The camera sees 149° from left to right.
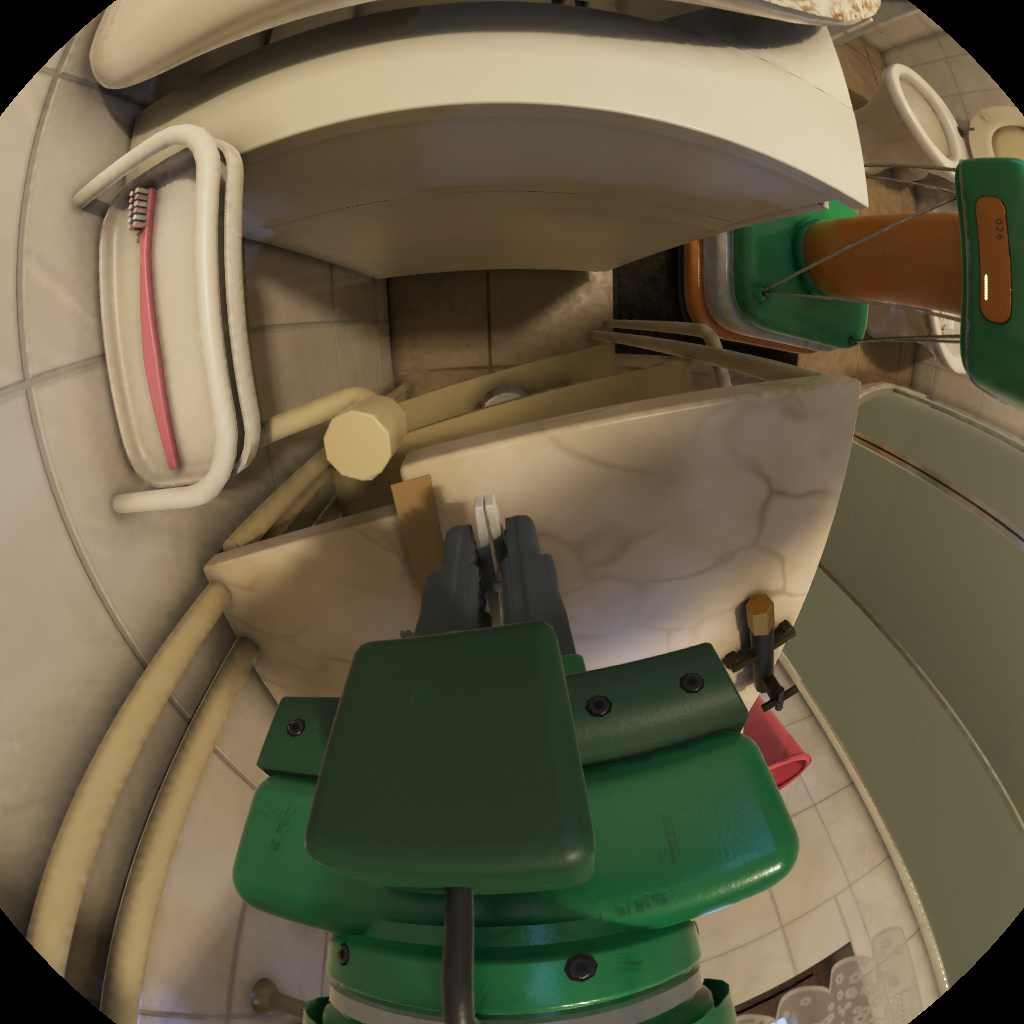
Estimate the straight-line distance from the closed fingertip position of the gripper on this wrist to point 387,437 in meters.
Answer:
0.086

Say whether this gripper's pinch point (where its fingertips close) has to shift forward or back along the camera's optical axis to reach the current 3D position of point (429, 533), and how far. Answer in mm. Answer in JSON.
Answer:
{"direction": "forward", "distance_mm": 67}

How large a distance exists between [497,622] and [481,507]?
0.056 metres

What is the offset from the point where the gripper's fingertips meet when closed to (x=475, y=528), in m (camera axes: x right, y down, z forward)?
(-0.014, -0.006, 0.069)

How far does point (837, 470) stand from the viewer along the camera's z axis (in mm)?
223

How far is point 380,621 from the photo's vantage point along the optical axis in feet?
0.859

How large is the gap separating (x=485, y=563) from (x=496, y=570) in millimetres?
12

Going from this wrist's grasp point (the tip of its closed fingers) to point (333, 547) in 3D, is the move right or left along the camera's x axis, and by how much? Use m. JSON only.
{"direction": "left", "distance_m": 0.107}

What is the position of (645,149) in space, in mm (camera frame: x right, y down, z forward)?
(84, -228, 160)

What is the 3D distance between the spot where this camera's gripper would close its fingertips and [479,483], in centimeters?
6.5

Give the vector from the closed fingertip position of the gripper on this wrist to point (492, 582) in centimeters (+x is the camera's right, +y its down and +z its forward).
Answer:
(-0.1, 1.3, -0.4)

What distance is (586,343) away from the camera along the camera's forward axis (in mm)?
897

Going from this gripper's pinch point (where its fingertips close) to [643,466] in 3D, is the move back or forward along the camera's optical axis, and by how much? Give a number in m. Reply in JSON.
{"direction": "forward", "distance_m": 0.057}

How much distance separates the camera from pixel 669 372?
17.28 inches

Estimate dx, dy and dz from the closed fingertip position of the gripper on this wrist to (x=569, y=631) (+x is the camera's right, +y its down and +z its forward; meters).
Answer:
(0.021, 0.014, -0.065)

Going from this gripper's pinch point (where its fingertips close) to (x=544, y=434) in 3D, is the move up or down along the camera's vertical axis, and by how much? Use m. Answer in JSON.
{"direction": "up", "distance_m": 0.056}

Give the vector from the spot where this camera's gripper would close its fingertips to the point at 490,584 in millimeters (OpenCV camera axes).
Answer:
(-2, 14, -4)

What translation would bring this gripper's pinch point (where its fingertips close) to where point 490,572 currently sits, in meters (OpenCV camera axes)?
(-0.001, 0.008, -0.006)

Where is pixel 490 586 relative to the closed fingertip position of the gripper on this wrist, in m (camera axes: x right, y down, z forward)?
(-0.002, 0.015, -0.003)
